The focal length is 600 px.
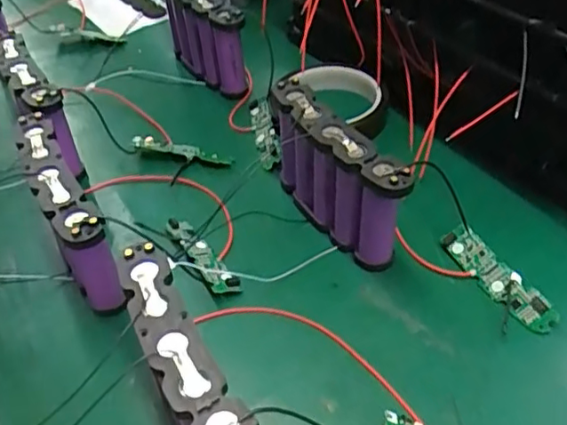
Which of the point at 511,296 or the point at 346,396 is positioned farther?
the point at 511,296

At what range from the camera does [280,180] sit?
0.44 metres

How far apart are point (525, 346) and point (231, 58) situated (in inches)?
12.12

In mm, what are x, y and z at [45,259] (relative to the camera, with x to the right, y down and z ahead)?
(-162, 32, 405)

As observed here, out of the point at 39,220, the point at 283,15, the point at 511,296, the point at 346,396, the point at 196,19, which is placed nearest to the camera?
the point at 346,396

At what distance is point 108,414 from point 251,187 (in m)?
0.19

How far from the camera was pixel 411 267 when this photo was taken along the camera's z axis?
0.37 metres

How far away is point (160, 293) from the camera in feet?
0.90

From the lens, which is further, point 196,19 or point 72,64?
point 72,64

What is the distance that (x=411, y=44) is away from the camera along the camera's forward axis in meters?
0.43

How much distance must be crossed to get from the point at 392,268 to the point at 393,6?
0.18 meters

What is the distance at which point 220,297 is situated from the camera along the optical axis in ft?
1.18

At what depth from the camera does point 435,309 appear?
349 millimetres

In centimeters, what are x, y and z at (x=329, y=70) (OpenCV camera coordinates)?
(3.8, -11.7, 49.5)

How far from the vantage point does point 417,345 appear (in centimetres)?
33.3

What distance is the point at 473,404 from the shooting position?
1.008 feet

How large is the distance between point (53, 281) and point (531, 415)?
0.29m

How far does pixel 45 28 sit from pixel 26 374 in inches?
16.70

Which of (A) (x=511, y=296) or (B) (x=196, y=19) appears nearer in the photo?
(A) (x=511, y=296)

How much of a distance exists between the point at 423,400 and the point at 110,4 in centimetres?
56.9

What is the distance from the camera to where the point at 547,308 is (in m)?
0.33

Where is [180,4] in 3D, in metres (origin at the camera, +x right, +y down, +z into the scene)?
(-0.085, -0.172, 0.493)

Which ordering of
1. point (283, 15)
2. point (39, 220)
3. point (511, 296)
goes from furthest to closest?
point (283, 15) > point (39, 220) > point (511, 296)
